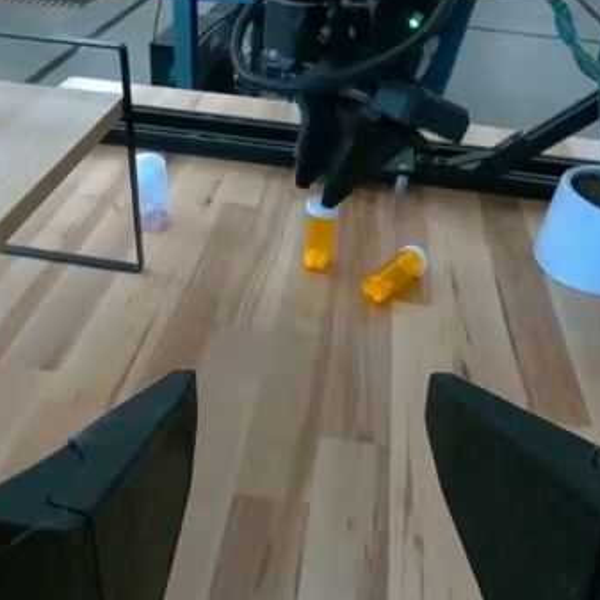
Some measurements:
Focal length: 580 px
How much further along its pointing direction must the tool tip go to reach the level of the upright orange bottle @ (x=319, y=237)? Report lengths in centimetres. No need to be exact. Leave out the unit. 37
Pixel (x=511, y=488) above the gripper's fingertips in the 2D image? no
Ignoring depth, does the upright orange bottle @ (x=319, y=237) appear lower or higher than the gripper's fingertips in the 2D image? higher
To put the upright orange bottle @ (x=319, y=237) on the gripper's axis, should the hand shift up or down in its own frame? down
